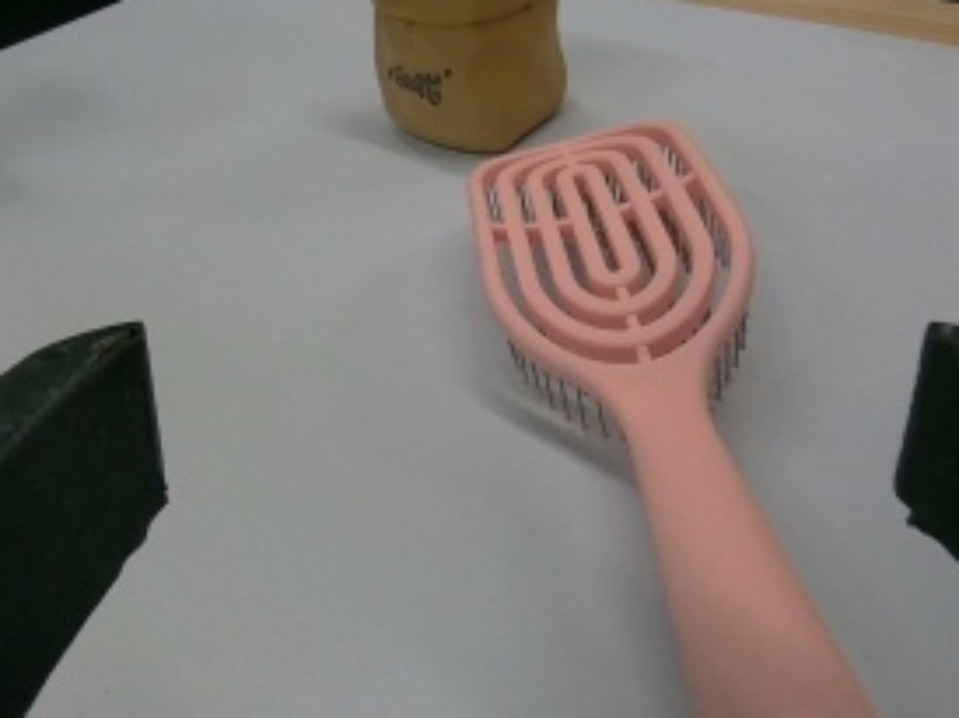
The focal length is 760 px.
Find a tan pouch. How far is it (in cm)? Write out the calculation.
Position in the image: (470, 68)
Endpoints: (377, 44), (555, 26)
Apparent size = sqrt((555 - 377)^2 + (44 - 26)^2) = 179 px
Physical size: about 7.3 cm
Distance = focal length * physical size / apparent size = 760 * 7.3 / 179 = 31.0 cm
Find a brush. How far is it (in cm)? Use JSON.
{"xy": [610, 225], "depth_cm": 21.5}
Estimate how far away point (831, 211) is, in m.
0.26
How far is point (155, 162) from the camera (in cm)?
37.5
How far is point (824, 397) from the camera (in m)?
0.20
